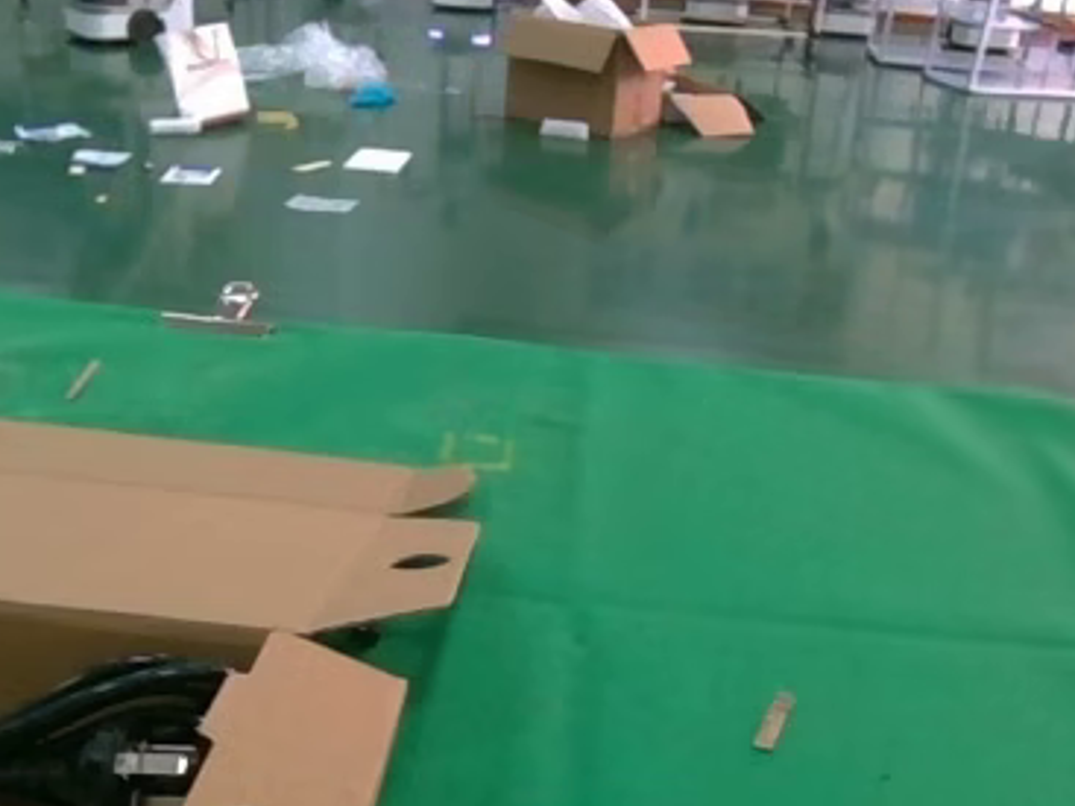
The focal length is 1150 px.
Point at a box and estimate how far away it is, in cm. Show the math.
Position in the image: (596, 74)
Endpoints: (507, 71), (662, 85)
Size in pixels = sqrt((662 - 507)**2 + (85 - 71)**2) = 156 px
Real size ~ 56.9 cm
Distance from the camera = focal length * real size / size in pixels = 1150 * 56.9 / 156 = 419.5 cm
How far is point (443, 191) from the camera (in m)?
3.509
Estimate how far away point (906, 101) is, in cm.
480.0
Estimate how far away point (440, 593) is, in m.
0.431
